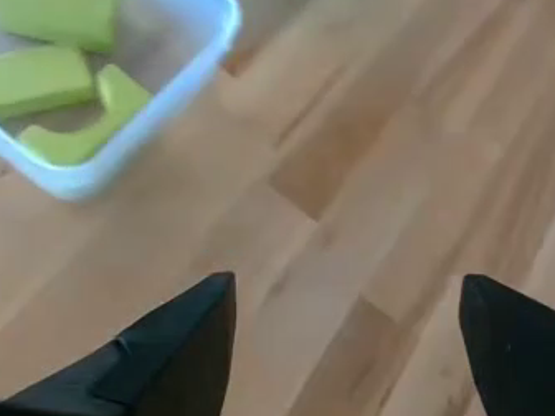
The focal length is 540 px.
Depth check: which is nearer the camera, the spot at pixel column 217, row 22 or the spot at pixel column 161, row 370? The spot at pixel column 161, row 370
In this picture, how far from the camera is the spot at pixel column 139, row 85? 310 millimeters
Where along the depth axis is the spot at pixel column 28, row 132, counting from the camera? 255 millimeters
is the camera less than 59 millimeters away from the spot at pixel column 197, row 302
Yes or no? No
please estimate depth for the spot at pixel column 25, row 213 275 millimeters
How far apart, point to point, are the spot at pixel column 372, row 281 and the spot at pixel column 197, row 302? 232 millimeters
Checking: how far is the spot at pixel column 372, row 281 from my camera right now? 309 millimeters
